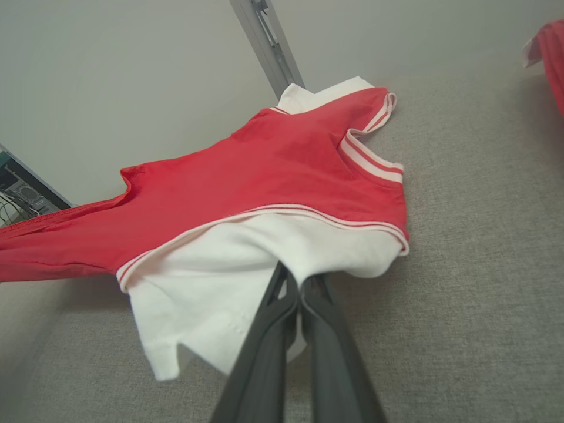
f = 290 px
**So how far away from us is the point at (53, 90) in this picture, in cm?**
84.7 centimetres.

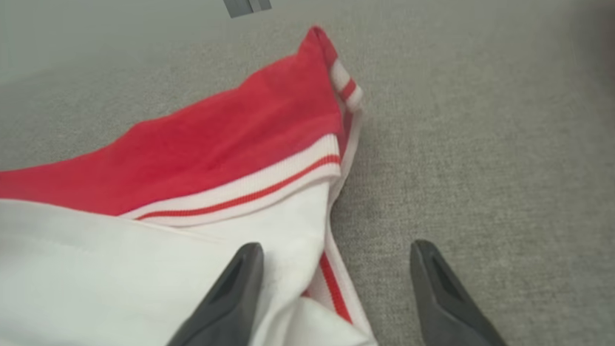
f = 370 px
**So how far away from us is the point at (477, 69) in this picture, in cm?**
17.4 centimetres.

